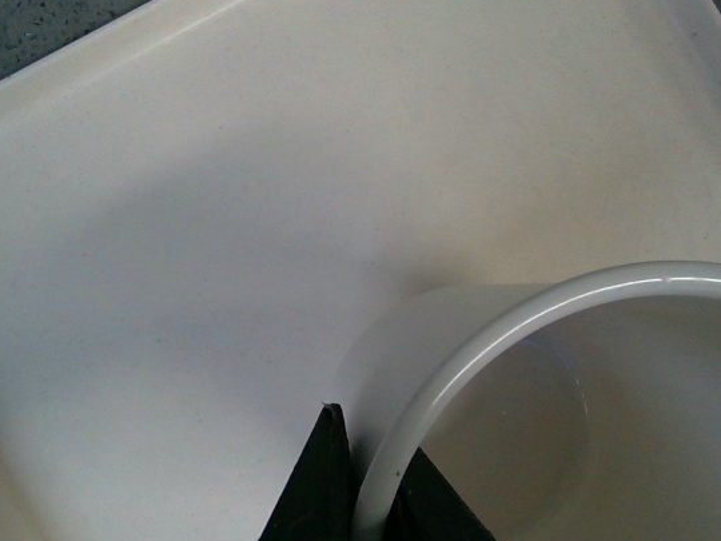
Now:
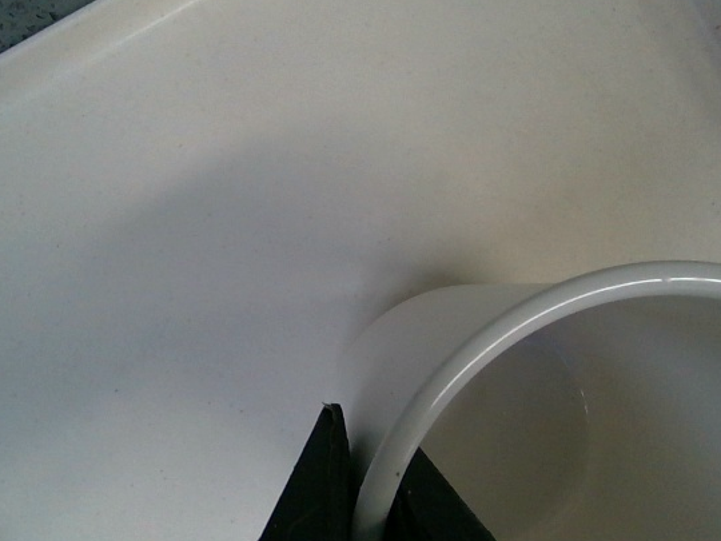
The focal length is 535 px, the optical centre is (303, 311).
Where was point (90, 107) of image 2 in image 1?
[142, 92]
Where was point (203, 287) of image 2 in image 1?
[239, 251]
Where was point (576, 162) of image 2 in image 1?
[570, 148]
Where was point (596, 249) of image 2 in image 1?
[588, 224]
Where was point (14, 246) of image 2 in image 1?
[72, 211]
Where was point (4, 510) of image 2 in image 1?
[58, 446]
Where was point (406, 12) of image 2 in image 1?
[421, 16]
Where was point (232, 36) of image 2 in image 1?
[269, 34]
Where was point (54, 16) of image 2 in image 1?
[112, 14]
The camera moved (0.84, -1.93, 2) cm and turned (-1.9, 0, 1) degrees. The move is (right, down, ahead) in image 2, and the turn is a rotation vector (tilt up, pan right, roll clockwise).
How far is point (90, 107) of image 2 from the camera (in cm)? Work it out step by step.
Match in image 1: (142, 92)
Lens distortion: small
Without the rotation = (142, 92) rotated by (1.9, 0, -1) degrees = (136, 74)
Parallax in x = 136 - 90 = 46 px
Pixels from centre = 136 - 303 = -167 px
Depth = (focal length * move right - pixels from centre * move ahead) / parallax = (535 * 0.84 - (-167) * 2) / 46 = (449.4 - (-334)) / 46 = 783.4 / 46 = 17.0 cm
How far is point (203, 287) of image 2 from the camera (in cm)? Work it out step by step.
Match in image 1: (239, 251)
Lens distortion: small
Without the rotation = (239, 251) rotated by (1.9, 0, -1) degrees = (238, 234)
Parallax in y = 234 - 287 = -53 px
Pixels from centre = 234 - 311 = -77 px
Depth = (focal length * move down - pixels from centre * move ahead) / parallax = (535 * (-1.93) - (-77) * 2) / (-53) = (-1032.55 - (-154)) / (-53) = -878.55 / (-53) = 16.6 cm
